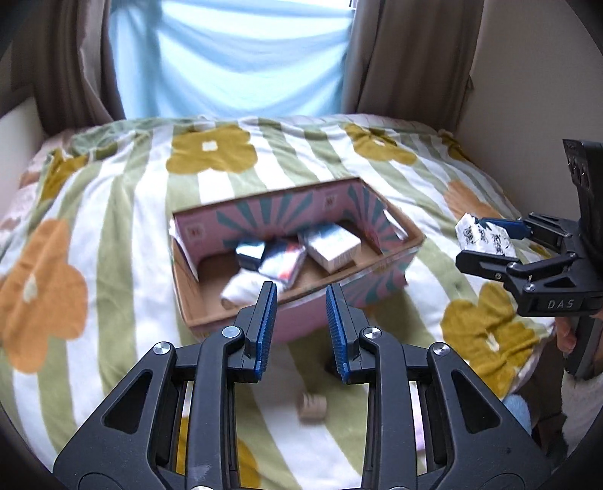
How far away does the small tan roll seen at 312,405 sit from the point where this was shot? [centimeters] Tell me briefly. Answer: Estimated at 21.8 cm.
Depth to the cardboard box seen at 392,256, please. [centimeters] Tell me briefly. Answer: Close to 27.0 cm.
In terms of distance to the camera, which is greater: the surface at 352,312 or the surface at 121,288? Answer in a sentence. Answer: The surface at 121,288 is further away.
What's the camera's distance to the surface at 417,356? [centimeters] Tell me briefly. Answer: About 6.9 cm from the camera.
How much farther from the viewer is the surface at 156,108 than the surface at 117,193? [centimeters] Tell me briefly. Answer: Roughly 42.9 cm farther from the camera.
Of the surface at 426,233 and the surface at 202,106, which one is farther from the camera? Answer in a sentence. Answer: That would be the surface at 202,106.
